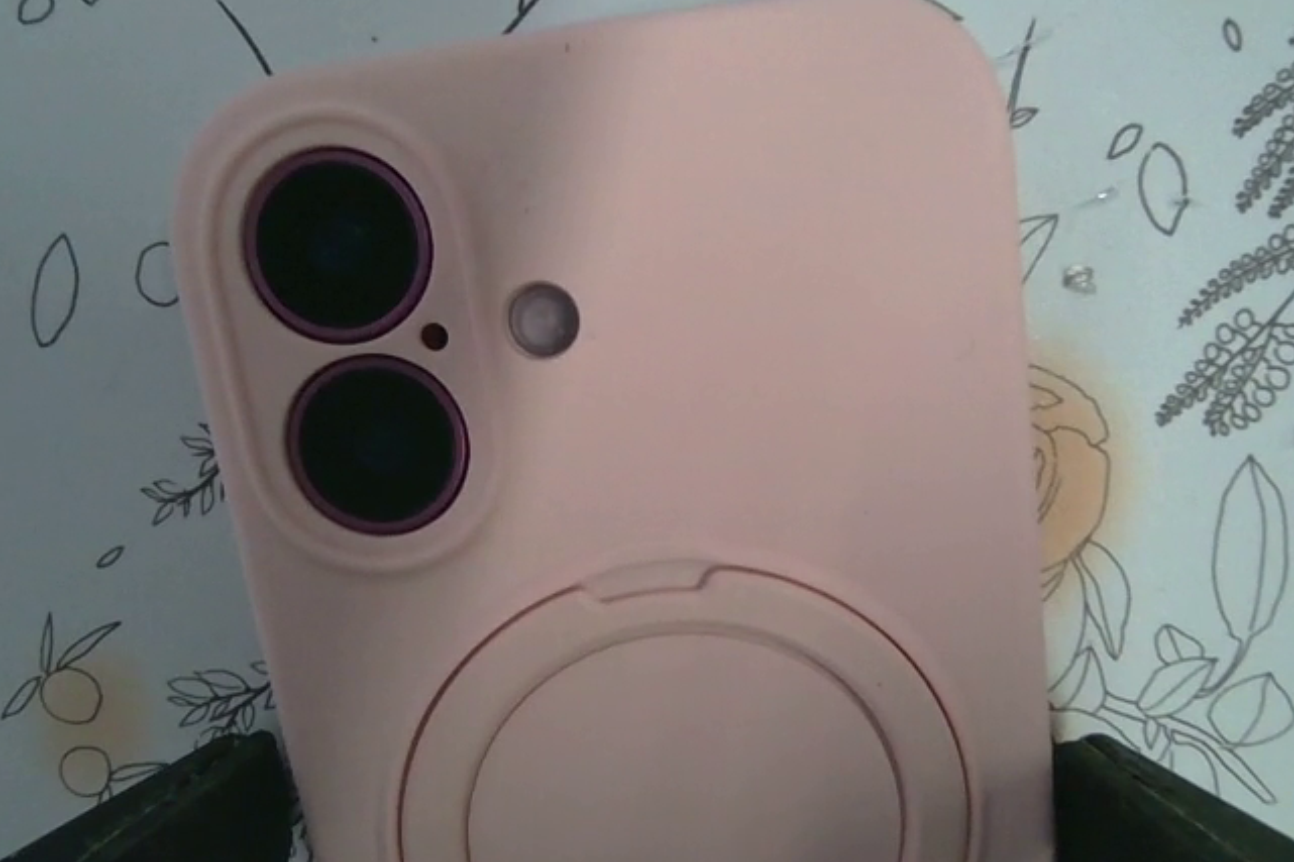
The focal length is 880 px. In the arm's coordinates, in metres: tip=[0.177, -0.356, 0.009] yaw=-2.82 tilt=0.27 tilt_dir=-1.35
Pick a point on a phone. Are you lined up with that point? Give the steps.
Phone: at (340, 249)
Going straight down, the gripper lands at: (666, 781)
Error right in the picture: about -0.028 m
Error up in the picture: about 0.056 m
Picture right, in the arm's axes = (cos(yaw), sin(yaw)) = (cos(-2.82), sin(-2.82)) = (-0.949, -0.316)
Picture up, in the arm's axes = (-sin(yaw), cos(yaw)) = (0.316, -0.949)
Move = error right * picture right + error up * picture up = -0.028 * (-0.949, -0.316) + 0.056 * (0.316, -0.949) = (0.044, -0.044) m
Goal = tip + move = (0.177, -0.356) + (0.044, -0.044) = (0.221, -0.400) m
Length of the move = sqrt(0.044^2 + (-0.044)^2) = 0.062 m
Lined up (within 0.02 m)? 0.062 >= 0.02, so no
